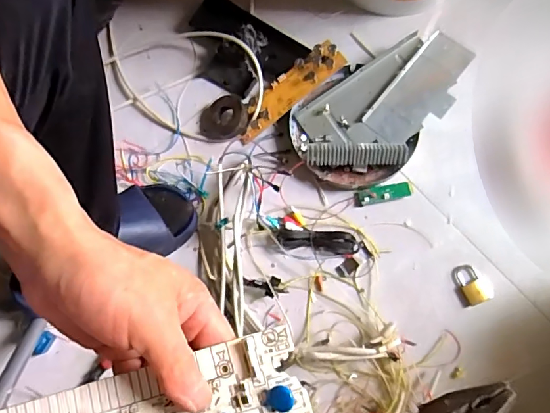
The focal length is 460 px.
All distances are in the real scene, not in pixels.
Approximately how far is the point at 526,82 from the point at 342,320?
1.710ft

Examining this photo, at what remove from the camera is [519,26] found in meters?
0.78

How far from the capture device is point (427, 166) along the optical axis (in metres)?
0.72

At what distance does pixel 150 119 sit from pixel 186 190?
0.14 m

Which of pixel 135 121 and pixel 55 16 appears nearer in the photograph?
pixel 55 16

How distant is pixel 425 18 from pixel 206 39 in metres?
0.38

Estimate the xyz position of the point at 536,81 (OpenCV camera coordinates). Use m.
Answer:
(0.452, -0.215, 0.789)

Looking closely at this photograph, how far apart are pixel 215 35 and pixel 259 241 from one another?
13.19 inches

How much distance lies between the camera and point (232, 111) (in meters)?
0.73

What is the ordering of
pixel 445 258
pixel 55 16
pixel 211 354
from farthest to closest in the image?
pixel 445 258, pixel 55 16, pixel 211 354

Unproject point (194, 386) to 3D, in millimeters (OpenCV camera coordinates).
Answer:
(-44, 99, 253)

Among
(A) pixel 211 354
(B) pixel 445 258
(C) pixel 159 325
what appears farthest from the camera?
(B) pixel 445 258

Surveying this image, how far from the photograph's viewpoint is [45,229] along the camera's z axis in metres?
0.24

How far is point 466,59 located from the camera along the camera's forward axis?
707mm

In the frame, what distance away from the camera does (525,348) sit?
0.66 m

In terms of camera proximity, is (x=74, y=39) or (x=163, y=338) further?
(x=74, y=39)

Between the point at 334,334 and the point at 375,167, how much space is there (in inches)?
10.32

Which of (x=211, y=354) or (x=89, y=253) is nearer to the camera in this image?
(x=89, y=253)

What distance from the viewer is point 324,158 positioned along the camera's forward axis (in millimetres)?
701

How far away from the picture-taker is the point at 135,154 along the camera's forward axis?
73.9cm

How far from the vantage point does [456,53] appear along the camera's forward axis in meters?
0.71

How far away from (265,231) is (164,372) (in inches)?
18.16

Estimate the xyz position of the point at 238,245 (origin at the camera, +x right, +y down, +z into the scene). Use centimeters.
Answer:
(-5.4, 5.8, 67.9)
